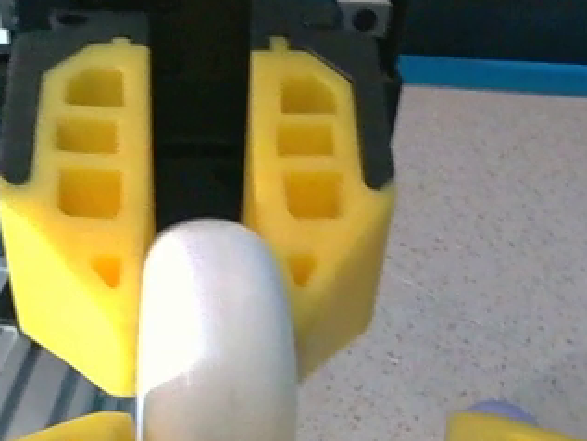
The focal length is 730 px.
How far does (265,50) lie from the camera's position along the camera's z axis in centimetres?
14.5

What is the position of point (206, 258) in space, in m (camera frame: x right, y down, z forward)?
(-0.011, 0.005, 0.096)

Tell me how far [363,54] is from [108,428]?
3.71 inches

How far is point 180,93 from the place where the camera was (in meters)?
0.169

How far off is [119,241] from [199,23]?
6.5cm

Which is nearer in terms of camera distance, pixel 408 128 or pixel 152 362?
pixel 152 362

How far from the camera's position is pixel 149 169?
12.6cm

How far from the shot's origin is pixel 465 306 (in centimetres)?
50.2

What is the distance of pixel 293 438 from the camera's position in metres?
0.094

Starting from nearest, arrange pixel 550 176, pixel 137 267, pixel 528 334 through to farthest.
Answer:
pixel 137 267
pixel 528 334
pixel 550 176

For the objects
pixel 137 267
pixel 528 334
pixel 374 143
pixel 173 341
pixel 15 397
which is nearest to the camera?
pixel 173 341

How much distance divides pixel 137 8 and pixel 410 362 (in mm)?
355

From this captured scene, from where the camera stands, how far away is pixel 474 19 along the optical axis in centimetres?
75.6

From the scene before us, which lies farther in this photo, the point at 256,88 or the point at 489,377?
the point at 489,377

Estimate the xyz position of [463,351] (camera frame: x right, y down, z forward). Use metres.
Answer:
(0.109, 0.084, 0.474)

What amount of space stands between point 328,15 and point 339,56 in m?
0.015

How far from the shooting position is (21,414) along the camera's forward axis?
428 mm

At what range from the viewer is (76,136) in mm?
130

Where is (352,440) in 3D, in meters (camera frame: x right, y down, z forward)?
(0.034, 0.125, 0.423)

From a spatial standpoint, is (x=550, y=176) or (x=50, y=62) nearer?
(x=50, y=62)

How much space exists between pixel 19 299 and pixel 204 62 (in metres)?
0.069

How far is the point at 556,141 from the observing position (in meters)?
0.652

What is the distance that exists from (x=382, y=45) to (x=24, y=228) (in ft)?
0.331
